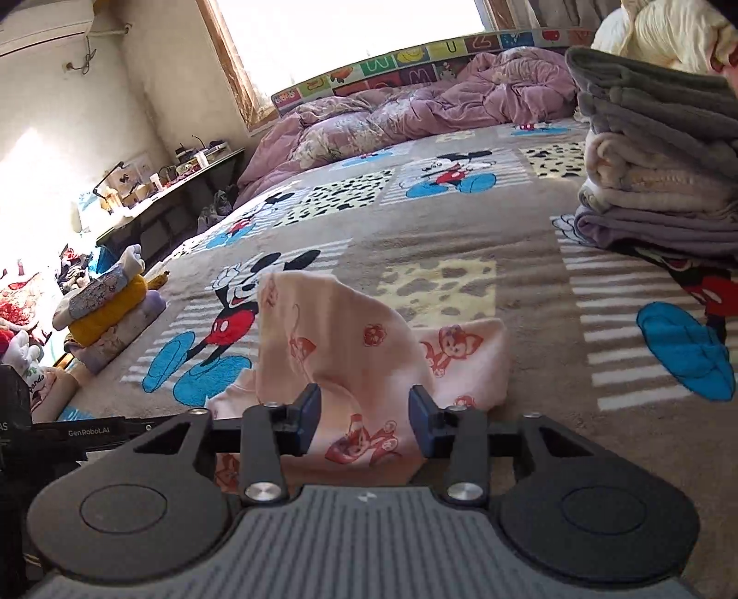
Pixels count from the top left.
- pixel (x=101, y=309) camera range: 0.504 m
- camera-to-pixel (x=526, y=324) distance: 0.287 m
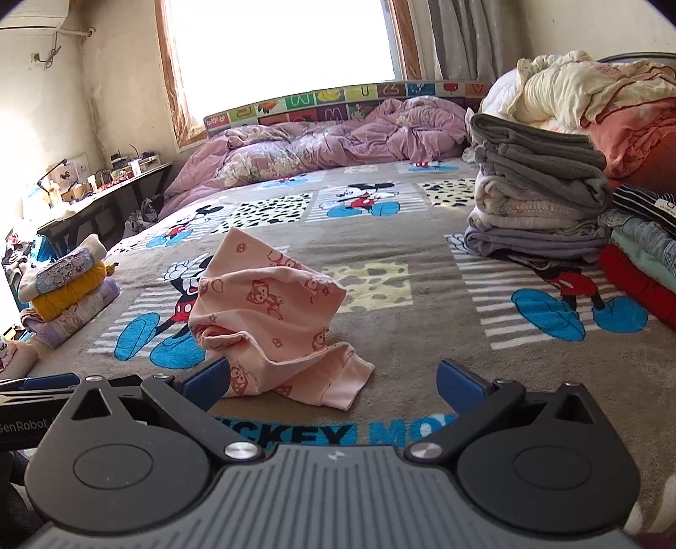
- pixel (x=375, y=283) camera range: 0.473 m
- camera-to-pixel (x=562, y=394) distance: 0.069 m
